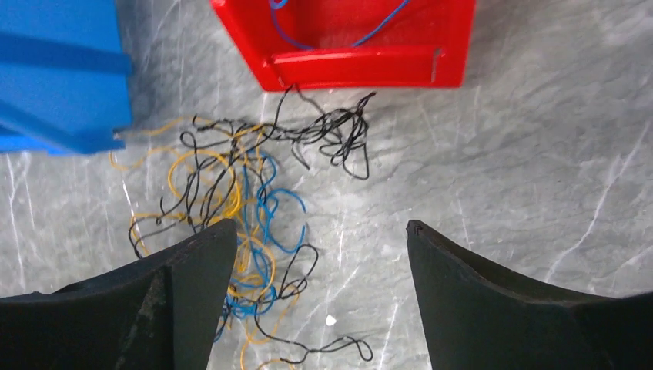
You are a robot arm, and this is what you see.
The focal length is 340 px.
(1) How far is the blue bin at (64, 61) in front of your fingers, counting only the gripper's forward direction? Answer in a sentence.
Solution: Counting only the direction the gripper points, the blue bin at (64, 61) is ahead of the jaw tips by 4.8 in.
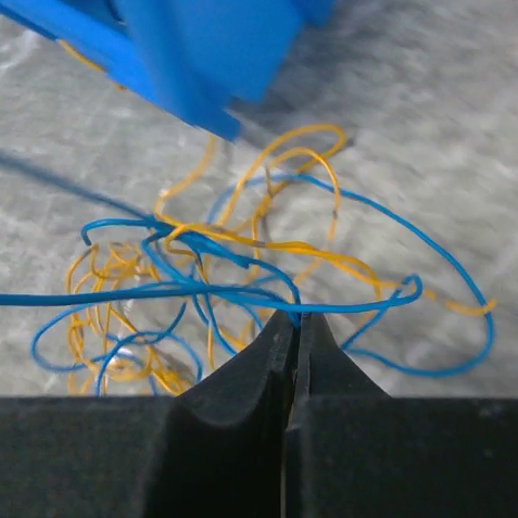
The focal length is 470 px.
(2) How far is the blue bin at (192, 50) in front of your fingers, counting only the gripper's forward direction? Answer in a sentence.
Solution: Counting only the direction the gripper points, the blue bin at (192, 50) is ahead of the jaw tips by 2.3 in.
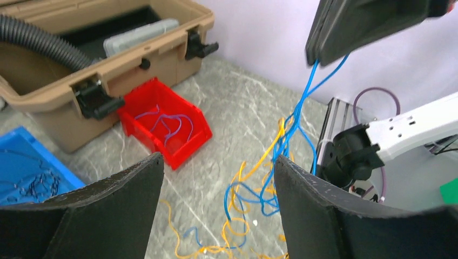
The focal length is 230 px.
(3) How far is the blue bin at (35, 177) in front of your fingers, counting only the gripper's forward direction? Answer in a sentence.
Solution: Counting only the direction the gripper points, the blue bin at (35, 177) is ahead of the jaw tips by 4.4 in.
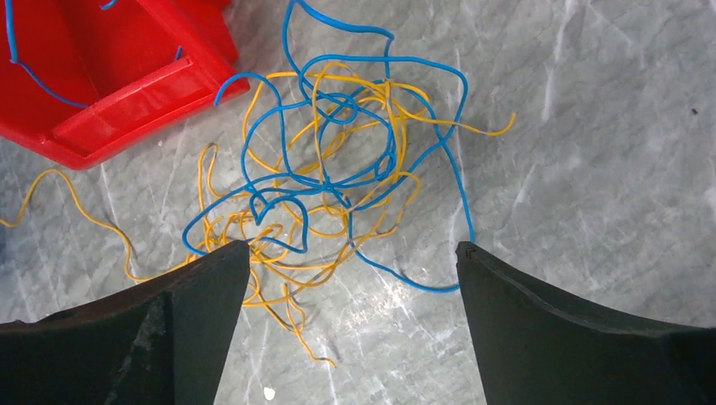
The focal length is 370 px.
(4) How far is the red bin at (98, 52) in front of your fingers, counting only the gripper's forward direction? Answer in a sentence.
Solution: Counting only the direction the gripper points, the red bin at (98, 52) is ahead of the jaw tips by 5.1 in.
